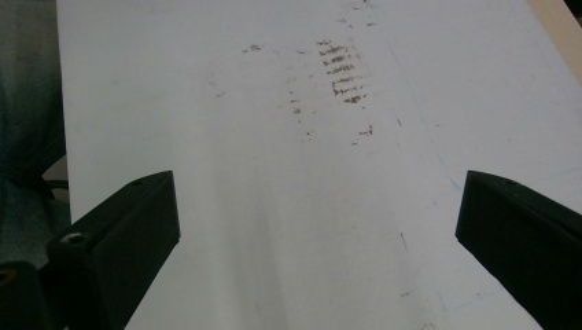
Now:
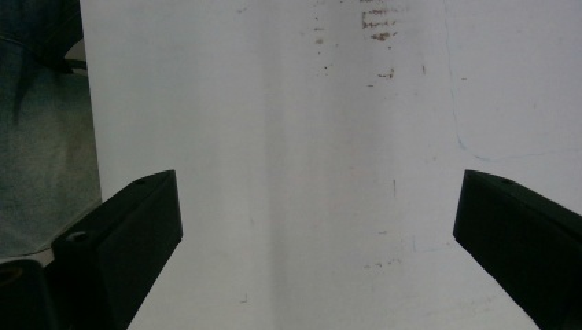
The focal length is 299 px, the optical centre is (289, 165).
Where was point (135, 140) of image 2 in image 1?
hidden
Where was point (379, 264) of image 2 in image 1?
out of view
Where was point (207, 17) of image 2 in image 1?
[189, 104]
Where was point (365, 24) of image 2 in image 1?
[336, 91]
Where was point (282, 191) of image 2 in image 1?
[285, 265]
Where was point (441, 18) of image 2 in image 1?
[401, 78]
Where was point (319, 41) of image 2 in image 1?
[297, 111]
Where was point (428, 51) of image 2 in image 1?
[399, 106]
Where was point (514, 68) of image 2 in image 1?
[478, 110]
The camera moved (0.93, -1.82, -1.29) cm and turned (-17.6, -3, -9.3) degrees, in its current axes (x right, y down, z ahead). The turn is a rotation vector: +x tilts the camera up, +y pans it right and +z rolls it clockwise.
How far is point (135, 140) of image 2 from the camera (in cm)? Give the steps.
Match in image 1: hidden, so can't triangulate
Estimated depth ≈ 23.4 cm
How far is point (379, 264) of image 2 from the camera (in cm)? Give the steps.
Match in image 1: out of view, so can't triangulate
Estimated depth ≈ 26.0 cm
